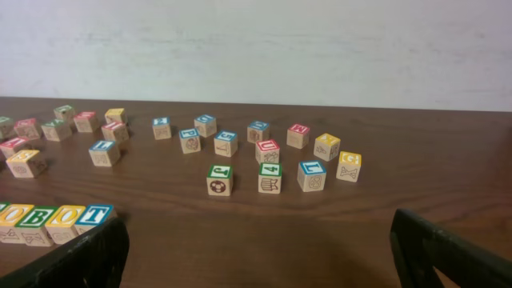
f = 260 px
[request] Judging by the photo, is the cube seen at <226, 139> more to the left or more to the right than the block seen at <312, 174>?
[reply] left
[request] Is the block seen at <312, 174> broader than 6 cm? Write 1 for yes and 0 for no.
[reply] 0
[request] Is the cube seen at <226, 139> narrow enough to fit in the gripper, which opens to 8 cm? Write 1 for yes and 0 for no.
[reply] 1
